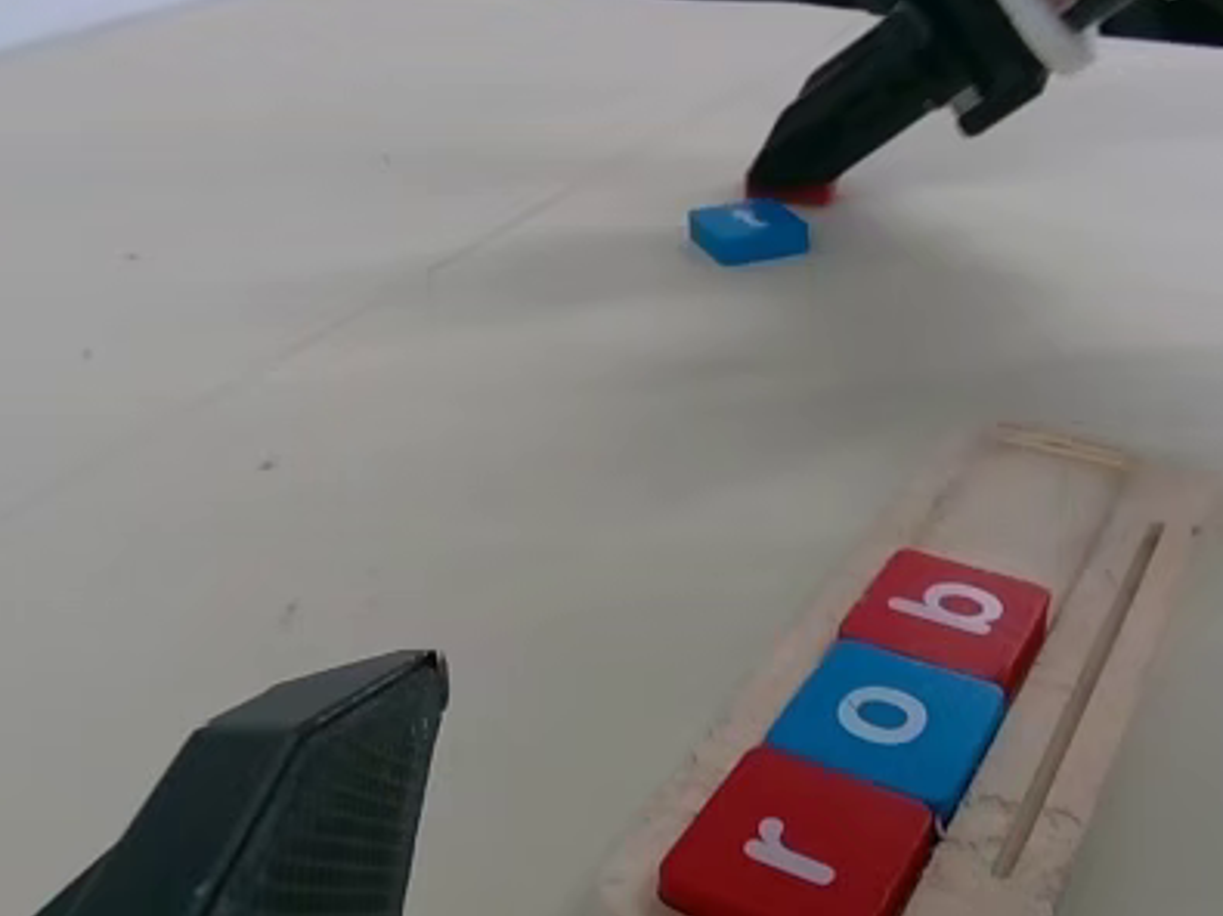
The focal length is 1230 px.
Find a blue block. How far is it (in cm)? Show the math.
Location: (887, 719)
Endpoints: (805, 682), (978, 756)
Apparent size = sqrt((978 - 805)^2 + (756 - 682)^2) = 188 px
Real size ≈ 3.3 cm
Distance from the camera = focal length * real size / apparent size = 1230 * 3.3 / 188 = 21.6 cm
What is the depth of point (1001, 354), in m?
0.347
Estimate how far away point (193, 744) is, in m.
0.075
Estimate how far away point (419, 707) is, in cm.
9.4
